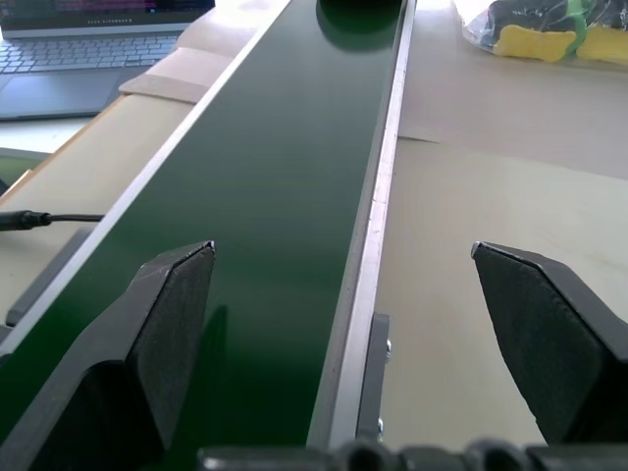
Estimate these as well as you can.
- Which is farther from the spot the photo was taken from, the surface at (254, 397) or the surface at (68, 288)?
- My answer is the surface at (68, 288).
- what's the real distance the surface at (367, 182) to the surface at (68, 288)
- Straight line: 105 millimeters.
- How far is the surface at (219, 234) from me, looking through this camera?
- Around 127 millimeters.
